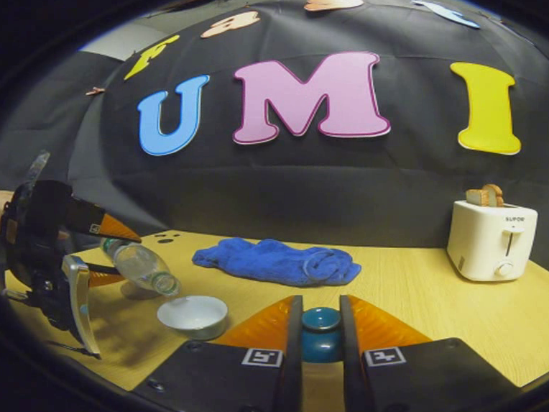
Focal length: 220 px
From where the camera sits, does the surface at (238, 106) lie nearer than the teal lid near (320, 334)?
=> no
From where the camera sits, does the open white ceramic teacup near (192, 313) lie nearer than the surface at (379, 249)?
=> yes
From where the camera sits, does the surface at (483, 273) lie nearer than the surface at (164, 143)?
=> yes
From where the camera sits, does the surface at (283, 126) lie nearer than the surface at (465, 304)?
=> no
